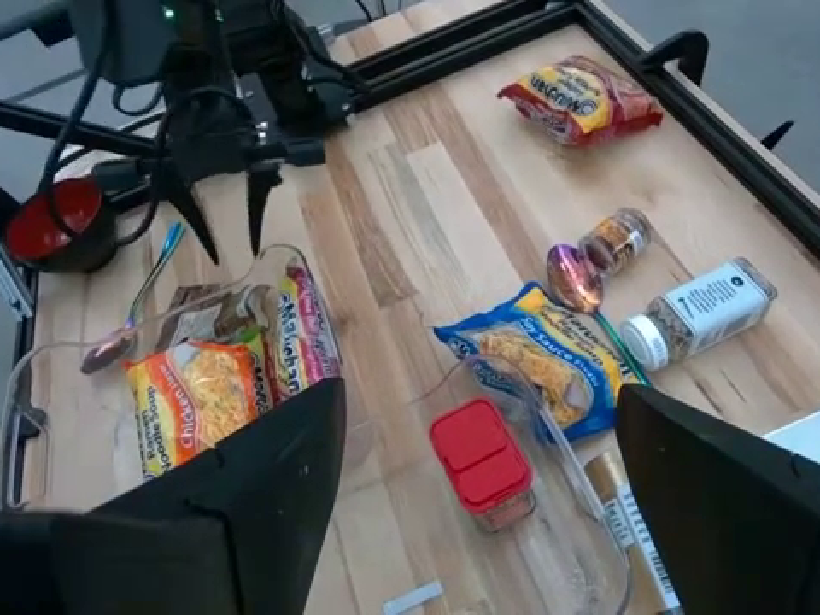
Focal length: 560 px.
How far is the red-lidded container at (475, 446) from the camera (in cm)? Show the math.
Actual size ≈ 4.7 cm
Edge pixels: (451, 482), (519, 448)
Apparent size = sqrt((519 - 451)^2 + (482 - 448)^2) = 76 px
Depth = focal length * actual size / apparent size = 560 * 4.7 / 76 = 34.6 cm
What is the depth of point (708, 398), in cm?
42.0
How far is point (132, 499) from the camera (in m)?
0.062
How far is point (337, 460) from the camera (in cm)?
10.0
